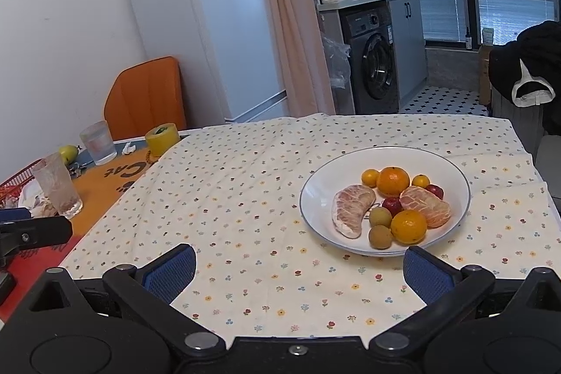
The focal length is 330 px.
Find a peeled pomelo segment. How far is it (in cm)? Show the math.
Location: (352, 210)
Edge pixels: (333, 201), (364, 215)
Size in pixels = sqrt((364 - 333)^2 + (215 - 201)^2) = 34 px
Real size ≈ 4.2 cm
Distance = focal length * real size / size in pixels = 330 * 4.2 / 34 = 40.8 cm
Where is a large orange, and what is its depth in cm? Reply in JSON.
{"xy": [393, 181], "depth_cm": 39.6}
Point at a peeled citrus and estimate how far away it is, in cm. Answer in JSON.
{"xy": [426, 207], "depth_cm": 34.6}
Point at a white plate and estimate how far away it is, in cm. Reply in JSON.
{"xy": [458, 183], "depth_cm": 36.1}
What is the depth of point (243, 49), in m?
1.20
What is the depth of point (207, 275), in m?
0.36
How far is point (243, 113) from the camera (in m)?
1.26
